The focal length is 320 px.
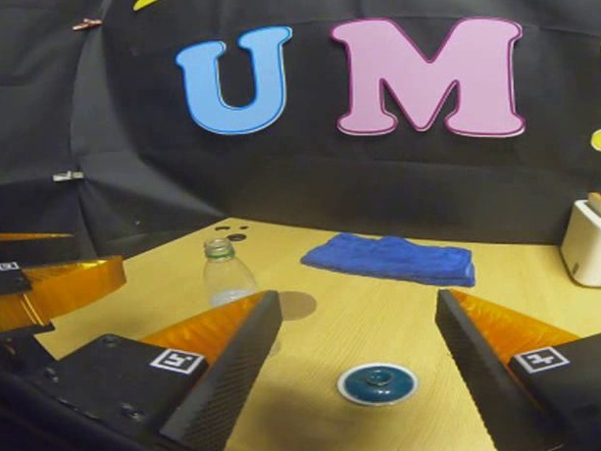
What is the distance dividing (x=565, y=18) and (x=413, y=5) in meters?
0.33

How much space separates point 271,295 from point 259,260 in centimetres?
56.5

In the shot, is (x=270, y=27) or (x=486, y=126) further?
(x=270, y=27)

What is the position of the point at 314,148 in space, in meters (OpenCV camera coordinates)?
(0.028, -0.196, 0.685)

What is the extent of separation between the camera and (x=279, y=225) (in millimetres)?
875

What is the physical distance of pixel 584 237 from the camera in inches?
16.22

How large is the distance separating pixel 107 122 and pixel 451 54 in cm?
100.3

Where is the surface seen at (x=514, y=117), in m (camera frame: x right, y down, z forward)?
(0.408, -0.229, 0.465)

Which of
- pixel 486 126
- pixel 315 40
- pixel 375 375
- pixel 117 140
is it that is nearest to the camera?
pixel 375 375

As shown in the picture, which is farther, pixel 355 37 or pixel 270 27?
pixel 270 27

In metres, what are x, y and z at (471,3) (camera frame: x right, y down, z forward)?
(0.315, -0.489, 0.394)

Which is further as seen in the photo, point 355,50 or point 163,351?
point 355,50

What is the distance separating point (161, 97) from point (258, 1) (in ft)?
1.36

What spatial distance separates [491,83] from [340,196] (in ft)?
1.45

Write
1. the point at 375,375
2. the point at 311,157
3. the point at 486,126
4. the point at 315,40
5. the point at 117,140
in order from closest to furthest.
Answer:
1. the point at 375,375
2. the point at 486,126
3. the point at 315,40
4. the point at 311,157
5. the point at 117,140

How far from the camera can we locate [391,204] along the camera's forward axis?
26.84 inches

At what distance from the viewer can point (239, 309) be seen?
139 millimetres

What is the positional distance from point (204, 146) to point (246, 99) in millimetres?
198

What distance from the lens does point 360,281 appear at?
59.5 centimetres

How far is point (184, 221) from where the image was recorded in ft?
3.08

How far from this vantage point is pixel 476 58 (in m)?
0.45

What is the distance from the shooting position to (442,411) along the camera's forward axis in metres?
0.28

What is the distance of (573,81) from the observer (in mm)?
369
